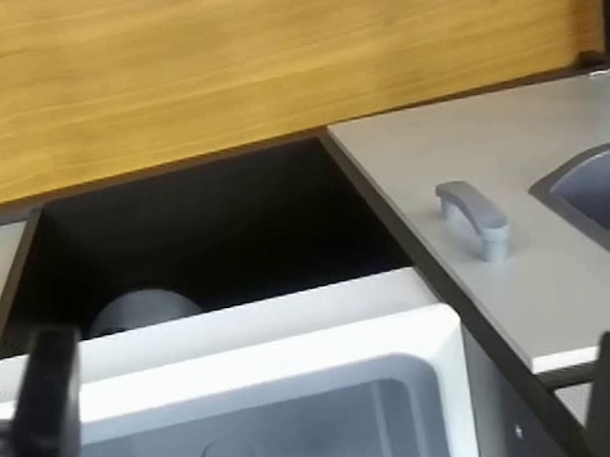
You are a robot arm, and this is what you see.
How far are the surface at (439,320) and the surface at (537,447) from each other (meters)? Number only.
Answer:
0.10
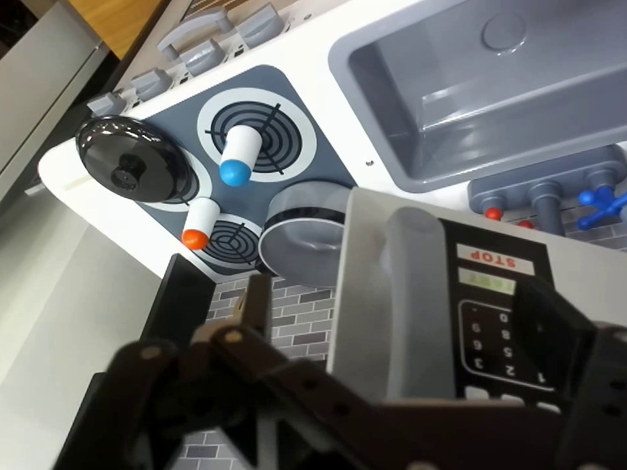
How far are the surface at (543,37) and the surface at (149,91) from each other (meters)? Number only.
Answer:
0.38
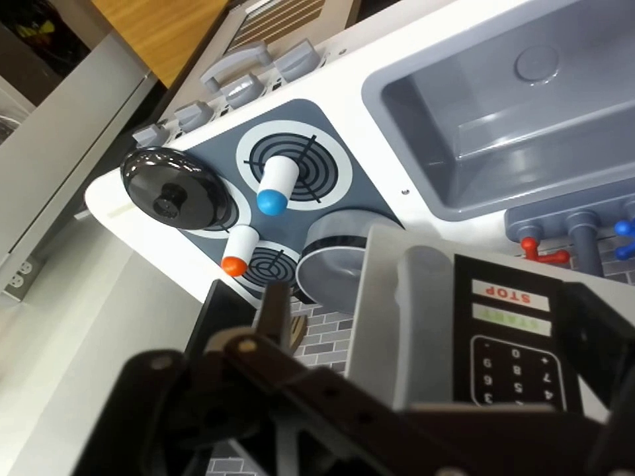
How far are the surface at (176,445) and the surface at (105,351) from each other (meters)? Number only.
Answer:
0.82
